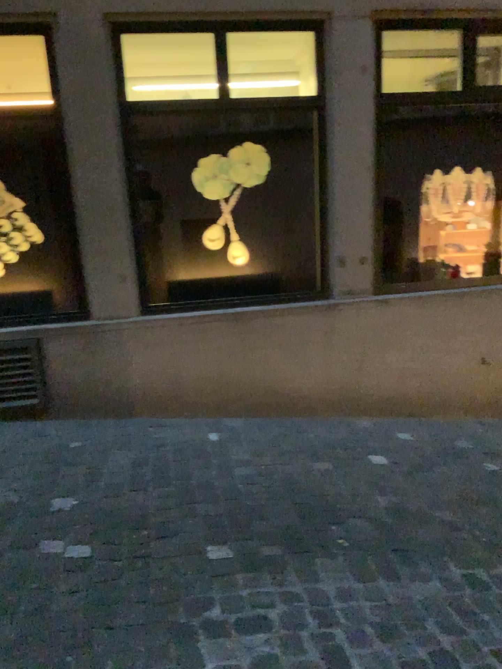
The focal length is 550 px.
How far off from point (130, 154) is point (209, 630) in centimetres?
248

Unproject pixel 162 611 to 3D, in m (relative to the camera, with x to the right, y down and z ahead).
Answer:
(-0.30, 0.98, 1.90)

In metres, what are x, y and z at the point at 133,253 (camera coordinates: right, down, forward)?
(-0.70, -0.44, 3.30)

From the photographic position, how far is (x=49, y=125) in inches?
121

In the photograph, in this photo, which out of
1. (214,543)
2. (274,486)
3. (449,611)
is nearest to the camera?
(449,611)

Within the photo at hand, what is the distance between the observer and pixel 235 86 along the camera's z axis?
4043mm

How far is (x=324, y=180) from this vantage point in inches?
134

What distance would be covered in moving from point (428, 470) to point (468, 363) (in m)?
1.05

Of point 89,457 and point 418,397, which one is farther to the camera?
point 418,397

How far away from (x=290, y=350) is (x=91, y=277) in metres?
1.31

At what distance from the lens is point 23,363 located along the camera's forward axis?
10.8 feet

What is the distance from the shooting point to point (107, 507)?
247 centimetres

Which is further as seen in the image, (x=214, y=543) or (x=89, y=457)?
(x=89, y=457)

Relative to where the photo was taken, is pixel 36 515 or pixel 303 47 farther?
pixel 303 47

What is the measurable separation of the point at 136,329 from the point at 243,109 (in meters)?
1.44

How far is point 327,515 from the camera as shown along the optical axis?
8.34 feet

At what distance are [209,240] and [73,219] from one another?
804 mm

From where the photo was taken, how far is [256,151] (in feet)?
11.5

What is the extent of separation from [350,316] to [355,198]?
74 centimetres

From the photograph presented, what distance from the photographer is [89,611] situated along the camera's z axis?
6.13ft

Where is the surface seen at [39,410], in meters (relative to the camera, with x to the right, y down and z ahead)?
(-1.28, 0.50, 3.35)

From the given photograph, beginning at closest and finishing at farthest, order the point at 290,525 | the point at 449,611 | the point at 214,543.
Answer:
the point at 449,611 < the point at 214,543 < the point at 290,525

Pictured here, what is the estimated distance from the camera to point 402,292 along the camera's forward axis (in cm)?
359
